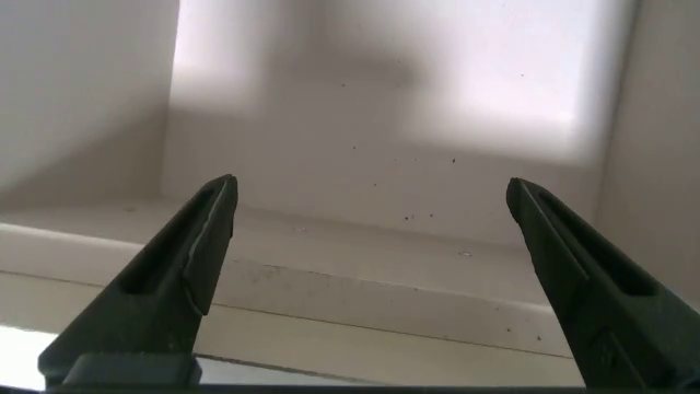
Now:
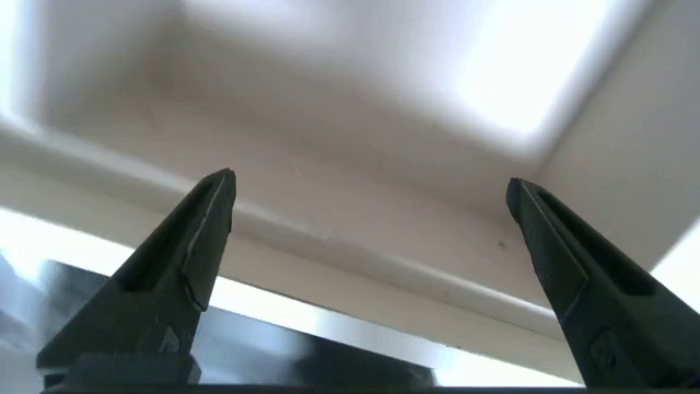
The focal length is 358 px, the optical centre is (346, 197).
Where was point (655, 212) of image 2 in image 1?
out of view
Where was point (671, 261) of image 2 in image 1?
out of view
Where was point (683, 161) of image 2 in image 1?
out of view
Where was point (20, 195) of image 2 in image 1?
out of view
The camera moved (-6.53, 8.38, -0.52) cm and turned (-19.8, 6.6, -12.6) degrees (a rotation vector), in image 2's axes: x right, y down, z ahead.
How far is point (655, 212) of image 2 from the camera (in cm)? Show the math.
Same point in image 1: out of view, so can't triangulate
Depth by eye ≈ 20.6 cm
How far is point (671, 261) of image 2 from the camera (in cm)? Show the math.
Same point in image 1: out of view, so can't triangulate
Depth by eye ≈ 19.3 cm
